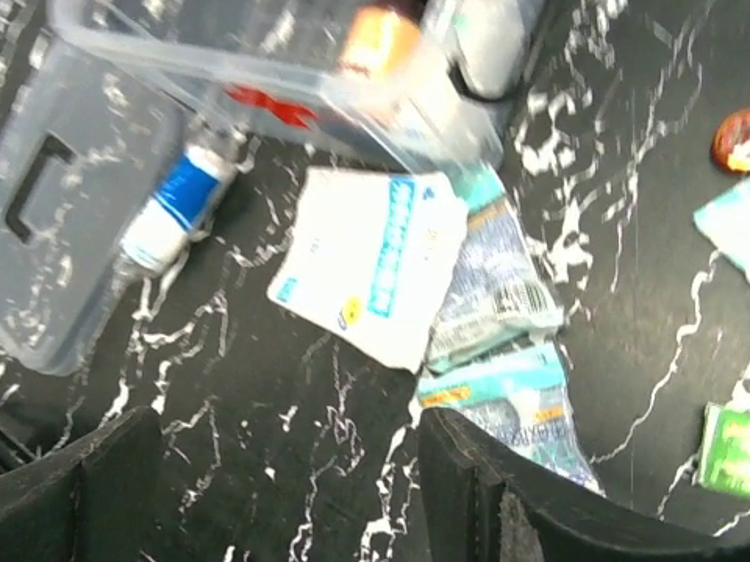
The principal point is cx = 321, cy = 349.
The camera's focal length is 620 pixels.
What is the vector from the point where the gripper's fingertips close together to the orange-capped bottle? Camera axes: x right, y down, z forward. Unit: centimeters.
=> [4.0, -17.4, 15.6]
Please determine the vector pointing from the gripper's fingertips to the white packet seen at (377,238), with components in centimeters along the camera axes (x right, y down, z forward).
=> [3.7, -7.4, 16.8]
